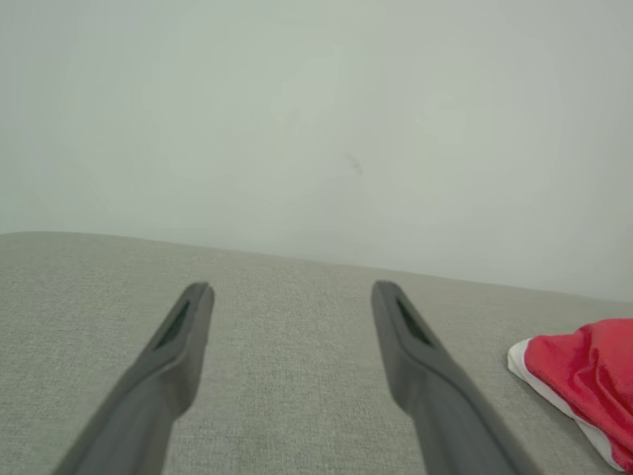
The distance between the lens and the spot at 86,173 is 583 mm.
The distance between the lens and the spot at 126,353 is 254 mm.
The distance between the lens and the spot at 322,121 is 598 mm.
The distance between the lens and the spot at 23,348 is 243 mm.
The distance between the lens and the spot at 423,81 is 596 mm.
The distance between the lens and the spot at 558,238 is 721 mm.
